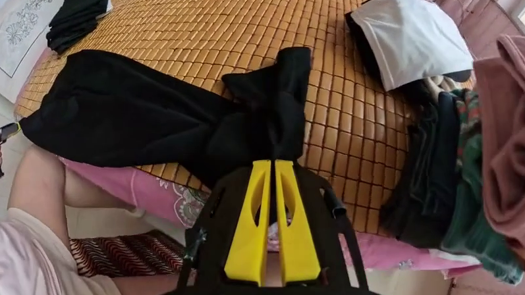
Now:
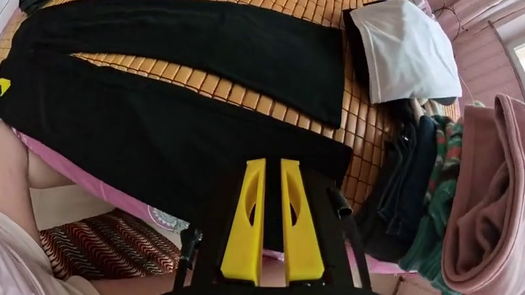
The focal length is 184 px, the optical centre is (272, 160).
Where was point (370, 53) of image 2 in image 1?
[375, 44]
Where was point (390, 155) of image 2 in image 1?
[415, 137]
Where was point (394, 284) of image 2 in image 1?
[445, 291]
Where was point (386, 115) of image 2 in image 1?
[404, 102]
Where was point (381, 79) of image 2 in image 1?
[390, 66]
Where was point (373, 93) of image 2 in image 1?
[386, 81]
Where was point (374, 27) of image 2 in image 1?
[374, 20]
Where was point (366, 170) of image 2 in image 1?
[392, 155]
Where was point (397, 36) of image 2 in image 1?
[397, 23]
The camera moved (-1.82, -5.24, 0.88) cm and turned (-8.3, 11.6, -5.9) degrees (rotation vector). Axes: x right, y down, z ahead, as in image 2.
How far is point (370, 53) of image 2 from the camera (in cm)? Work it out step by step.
Same point in image 1: (375, 44)
Lens distortion: too large to triangulate
Estimated depth ≈ 28.7 cm
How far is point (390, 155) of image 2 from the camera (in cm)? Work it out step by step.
Same point in image 1: (415, 137)
Lens distortion: too large to triangulate
Estimated depth ≈ 30.8 cm
